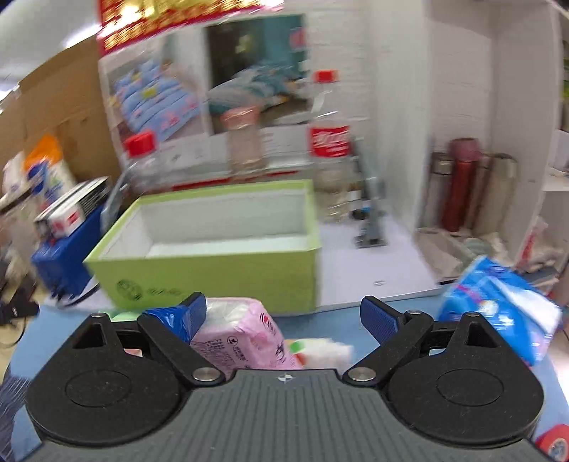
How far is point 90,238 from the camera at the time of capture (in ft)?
1.233

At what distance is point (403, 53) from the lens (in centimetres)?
28.2

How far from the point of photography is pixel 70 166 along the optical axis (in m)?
0.472

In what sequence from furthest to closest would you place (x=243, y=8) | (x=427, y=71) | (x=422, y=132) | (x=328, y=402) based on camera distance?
(x=243, y=8) > (x=422, y=132) > (x=427, y=71) > (x=328, y=402)

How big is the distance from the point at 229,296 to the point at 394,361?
0.769 feet

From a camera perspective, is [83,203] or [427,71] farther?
[83,203]

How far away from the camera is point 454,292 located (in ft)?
0.747

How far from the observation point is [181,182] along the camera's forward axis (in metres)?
0.449

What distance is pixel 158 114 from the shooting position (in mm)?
432

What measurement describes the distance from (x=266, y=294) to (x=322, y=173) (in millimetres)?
213

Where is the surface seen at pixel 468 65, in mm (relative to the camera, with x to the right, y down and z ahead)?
(401, -365, 388)

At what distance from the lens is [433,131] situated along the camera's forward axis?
482 millimetres

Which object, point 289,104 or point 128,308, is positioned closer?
point 128,308

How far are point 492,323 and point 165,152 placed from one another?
0.580m

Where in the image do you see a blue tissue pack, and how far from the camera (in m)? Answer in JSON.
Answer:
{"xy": [498, 313], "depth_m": 0.192}

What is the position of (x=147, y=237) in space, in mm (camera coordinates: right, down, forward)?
(-229, 9, 398)

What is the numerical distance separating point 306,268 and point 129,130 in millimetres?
450

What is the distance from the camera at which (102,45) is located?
333 millimetres

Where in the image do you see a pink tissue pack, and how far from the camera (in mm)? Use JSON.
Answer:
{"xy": [242, 338], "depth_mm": 118}
